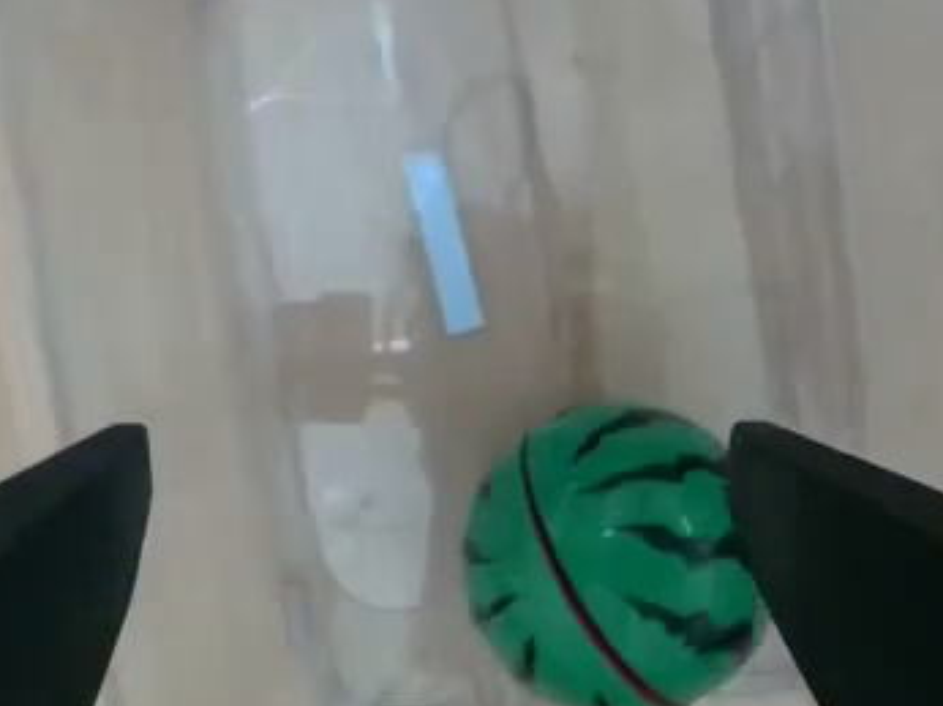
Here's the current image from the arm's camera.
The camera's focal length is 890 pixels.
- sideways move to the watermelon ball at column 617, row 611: Right by 0.034m
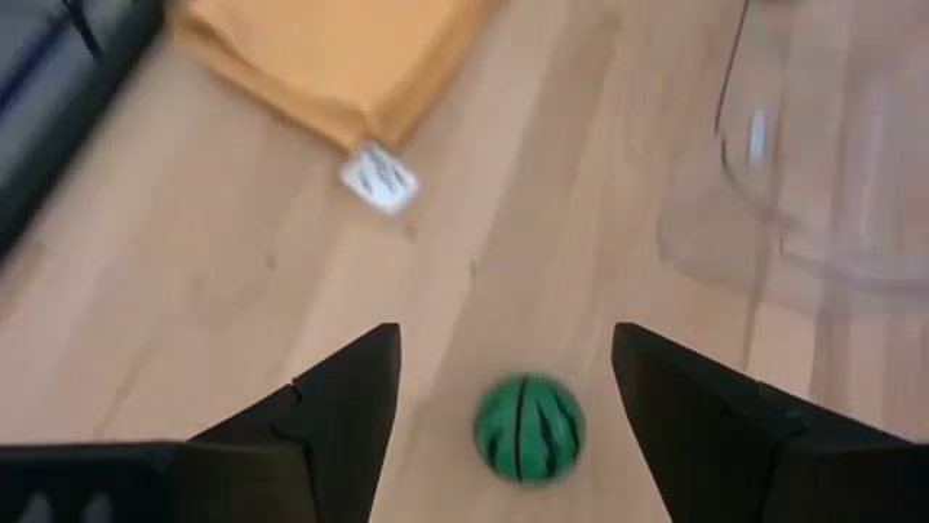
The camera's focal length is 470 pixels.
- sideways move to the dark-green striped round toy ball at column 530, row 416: Right by 0.023m
